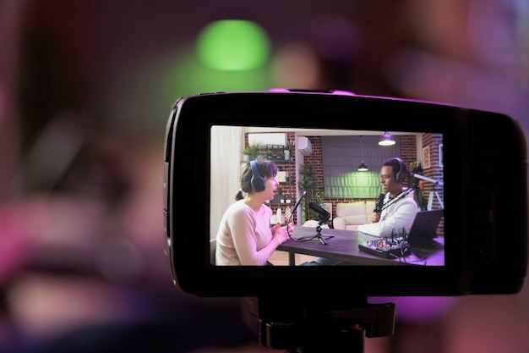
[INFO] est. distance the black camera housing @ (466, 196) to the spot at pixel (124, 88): 8.6 inches
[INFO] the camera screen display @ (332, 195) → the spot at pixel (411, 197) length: 1.6 inches
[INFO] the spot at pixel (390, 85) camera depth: 15.8 inches
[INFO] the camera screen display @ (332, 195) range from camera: 11.5 inches
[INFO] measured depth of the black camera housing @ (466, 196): 11.4 inches
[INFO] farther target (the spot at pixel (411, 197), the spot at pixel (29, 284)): The spot at pixel (29, 284)
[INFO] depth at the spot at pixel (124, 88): 15.0 inches
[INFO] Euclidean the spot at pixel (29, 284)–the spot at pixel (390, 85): 10.3 inches
